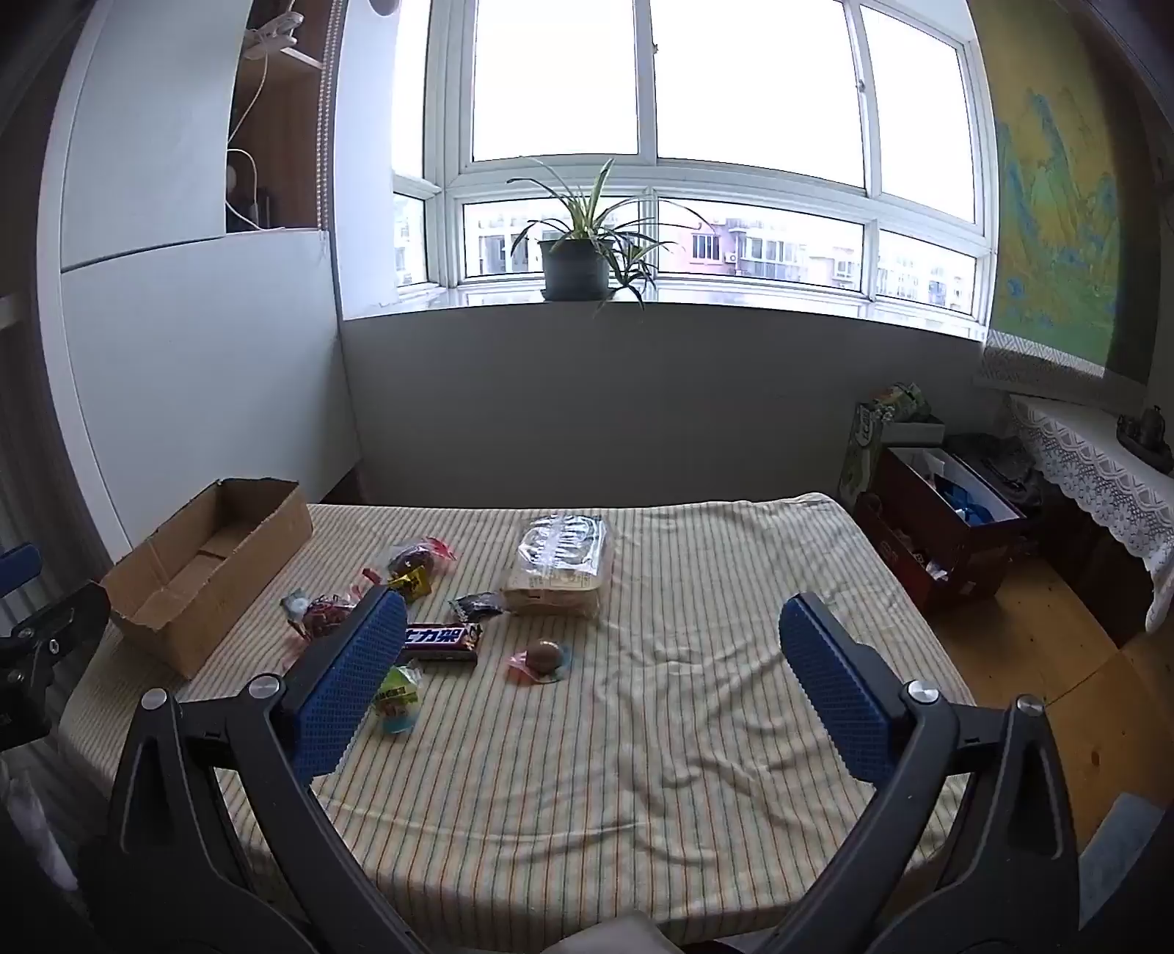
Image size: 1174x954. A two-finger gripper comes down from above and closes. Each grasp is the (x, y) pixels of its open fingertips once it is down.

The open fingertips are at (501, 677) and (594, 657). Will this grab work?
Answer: No

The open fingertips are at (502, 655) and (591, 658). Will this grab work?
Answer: Yes

